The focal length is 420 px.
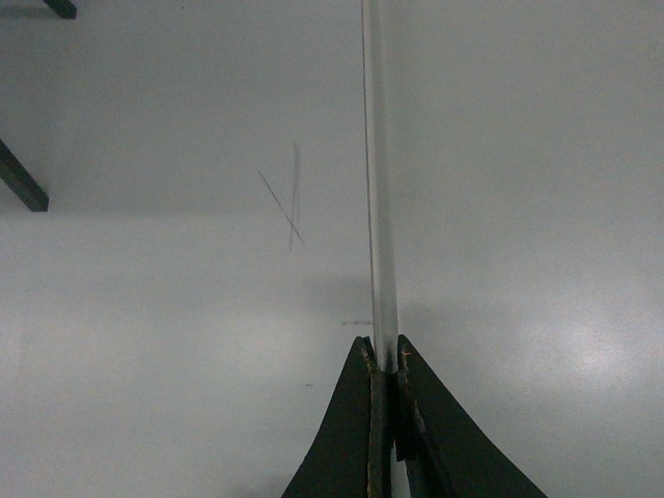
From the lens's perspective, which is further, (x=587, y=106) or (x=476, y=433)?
(x=587, y=106)

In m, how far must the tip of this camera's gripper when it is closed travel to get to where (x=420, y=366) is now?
0.017

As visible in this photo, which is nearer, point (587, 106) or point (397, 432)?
point (397, 432)

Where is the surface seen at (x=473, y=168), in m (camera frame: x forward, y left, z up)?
(0.122, -0.038, 0.026)

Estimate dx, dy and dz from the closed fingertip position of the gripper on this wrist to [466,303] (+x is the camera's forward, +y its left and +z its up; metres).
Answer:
(0.017, -0.026, 0.010)

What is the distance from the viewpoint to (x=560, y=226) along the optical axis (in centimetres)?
12.0

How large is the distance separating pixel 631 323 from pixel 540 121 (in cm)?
6.5

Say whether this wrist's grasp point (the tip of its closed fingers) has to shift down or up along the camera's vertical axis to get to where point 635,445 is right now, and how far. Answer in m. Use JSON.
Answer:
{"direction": "down", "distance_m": 0.025}

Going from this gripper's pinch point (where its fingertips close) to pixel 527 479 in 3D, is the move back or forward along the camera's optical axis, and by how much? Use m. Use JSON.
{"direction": "back", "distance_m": 0.039}

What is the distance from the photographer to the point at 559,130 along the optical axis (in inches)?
5.13

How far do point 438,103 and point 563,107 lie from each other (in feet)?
0.134

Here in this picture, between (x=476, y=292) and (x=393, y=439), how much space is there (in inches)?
1.91

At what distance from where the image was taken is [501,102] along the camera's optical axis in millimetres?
128

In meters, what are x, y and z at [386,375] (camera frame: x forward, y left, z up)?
(0.090, -0.010, -0.025)

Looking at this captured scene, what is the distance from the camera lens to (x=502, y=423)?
0.111m

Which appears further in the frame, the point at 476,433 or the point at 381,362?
the point at 381,362

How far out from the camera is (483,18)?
0.140m

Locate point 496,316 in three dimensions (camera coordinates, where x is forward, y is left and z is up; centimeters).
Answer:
(11.5, -4.3, -1.6)

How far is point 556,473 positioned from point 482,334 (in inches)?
1.52

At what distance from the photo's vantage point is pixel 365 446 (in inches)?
2.62

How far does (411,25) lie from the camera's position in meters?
0.139

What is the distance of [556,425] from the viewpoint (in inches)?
4.28

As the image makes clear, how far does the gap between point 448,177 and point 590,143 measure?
0.158 ft

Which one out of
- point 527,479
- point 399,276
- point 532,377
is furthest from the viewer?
point 399,276

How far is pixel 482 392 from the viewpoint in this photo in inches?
4.42

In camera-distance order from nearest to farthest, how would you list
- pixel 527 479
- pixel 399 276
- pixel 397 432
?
1. pixel 527 479
2. pixel 397 432
3. pixel 399 276

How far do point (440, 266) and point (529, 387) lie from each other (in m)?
0.040
